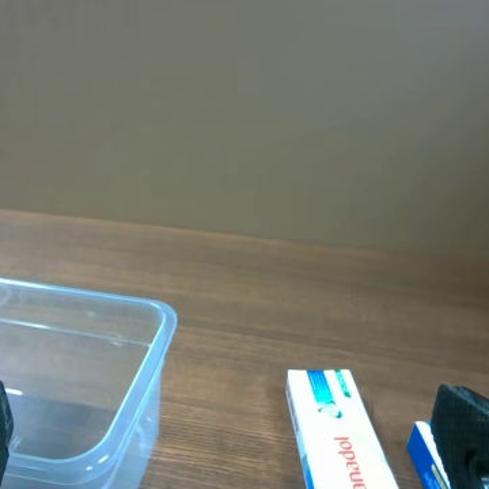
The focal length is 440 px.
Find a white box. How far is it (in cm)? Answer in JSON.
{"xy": [341, 454], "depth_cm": 28.5}
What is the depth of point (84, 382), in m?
0.36
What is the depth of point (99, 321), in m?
0.28
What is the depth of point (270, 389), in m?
0.37
